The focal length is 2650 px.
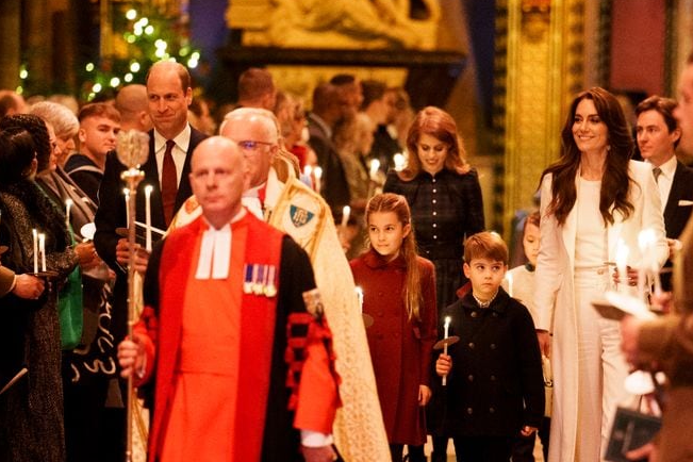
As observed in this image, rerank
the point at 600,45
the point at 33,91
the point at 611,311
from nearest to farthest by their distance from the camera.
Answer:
1. the point at 611,311
2. the point at 33,91
3. the point at 600,45

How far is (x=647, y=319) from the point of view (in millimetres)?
6756

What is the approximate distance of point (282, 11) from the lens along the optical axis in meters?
28.4

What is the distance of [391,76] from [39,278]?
1619 centimetres

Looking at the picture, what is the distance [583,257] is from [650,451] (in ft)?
15.2

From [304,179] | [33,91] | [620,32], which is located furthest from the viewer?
[620,32]

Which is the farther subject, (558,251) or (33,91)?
(33,91)

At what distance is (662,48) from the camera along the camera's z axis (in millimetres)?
34318

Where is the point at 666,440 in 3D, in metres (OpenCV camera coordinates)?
(0.83, 0.54, 6.86)

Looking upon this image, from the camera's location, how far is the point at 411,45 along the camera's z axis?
2845 cm

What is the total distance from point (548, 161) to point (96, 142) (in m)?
13.4

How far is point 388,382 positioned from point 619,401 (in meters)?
1.41

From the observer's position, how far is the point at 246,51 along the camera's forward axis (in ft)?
92.6

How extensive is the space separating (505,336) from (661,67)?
872 inches

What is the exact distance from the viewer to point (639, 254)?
11.7 m

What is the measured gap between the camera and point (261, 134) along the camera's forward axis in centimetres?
957

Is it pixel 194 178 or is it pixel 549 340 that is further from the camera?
pixel 549 340

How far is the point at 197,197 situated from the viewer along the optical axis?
28.7 feet

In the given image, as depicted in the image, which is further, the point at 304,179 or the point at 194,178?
the point at 304,179

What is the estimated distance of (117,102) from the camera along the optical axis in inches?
593

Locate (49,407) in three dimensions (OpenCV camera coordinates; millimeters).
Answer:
(-1461, 867, 13068)

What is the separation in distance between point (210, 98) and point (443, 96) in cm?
272

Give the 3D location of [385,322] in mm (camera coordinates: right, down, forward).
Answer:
(189, 437, 12710)
